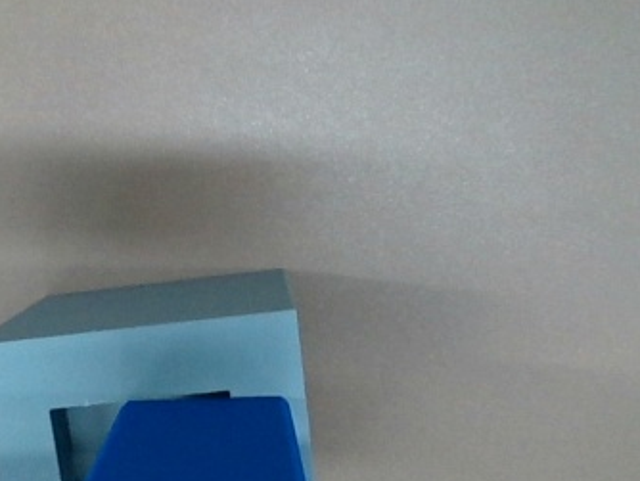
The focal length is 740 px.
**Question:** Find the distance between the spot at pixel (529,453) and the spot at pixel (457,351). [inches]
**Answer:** 2.0

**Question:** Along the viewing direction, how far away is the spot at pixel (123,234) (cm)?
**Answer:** 27.0

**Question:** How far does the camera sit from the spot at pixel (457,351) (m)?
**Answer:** 0.285

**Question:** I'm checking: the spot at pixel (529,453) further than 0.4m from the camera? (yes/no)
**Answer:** No

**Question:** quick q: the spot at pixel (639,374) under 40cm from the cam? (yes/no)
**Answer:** Yes

